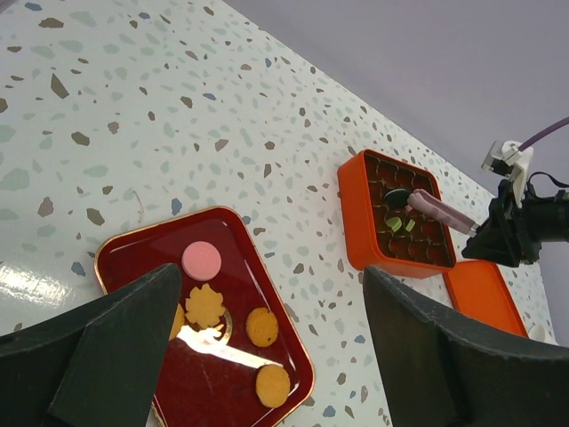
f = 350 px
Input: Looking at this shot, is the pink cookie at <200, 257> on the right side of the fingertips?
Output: No
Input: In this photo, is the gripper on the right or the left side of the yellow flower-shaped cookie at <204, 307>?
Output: Right
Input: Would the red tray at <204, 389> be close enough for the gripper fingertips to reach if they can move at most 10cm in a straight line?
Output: No
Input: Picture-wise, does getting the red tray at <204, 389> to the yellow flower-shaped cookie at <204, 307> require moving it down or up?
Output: Up
